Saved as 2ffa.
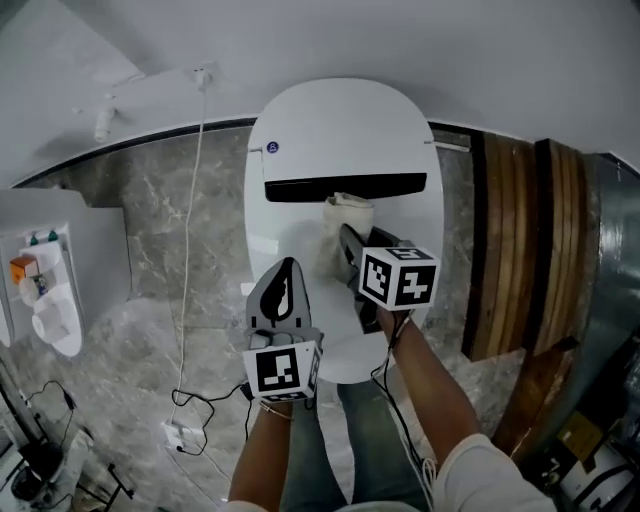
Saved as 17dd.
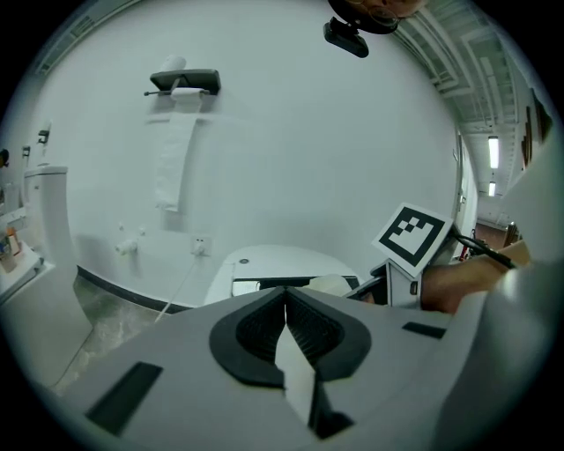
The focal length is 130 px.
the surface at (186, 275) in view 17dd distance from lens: 47.8 cm.
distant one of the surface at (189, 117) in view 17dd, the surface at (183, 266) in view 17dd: The surface at (183, 266) in view 17dd.
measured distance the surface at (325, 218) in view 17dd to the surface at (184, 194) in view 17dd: 56.0 cm.
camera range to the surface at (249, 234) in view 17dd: 49.7 cm.
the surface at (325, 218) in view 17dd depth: 54.8 cm.
